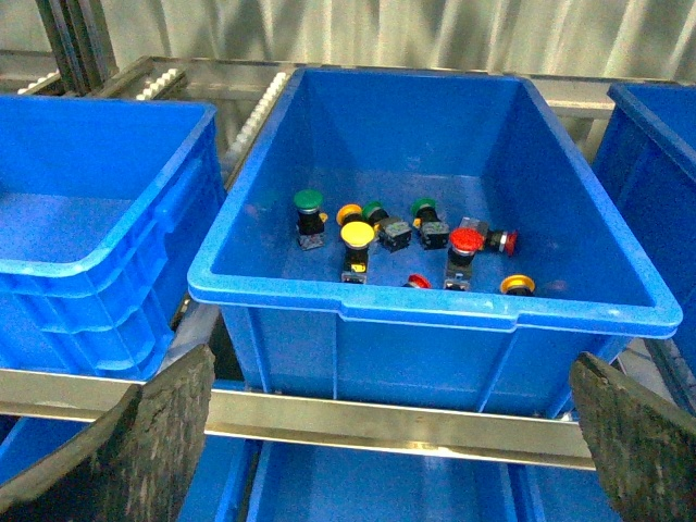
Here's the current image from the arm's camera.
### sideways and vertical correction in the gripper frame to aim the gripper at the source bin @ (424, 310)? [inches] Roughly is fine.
right: 2 inches; down: 4 inches

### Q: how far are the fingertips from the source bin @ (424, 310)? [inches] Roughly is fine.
8 inches

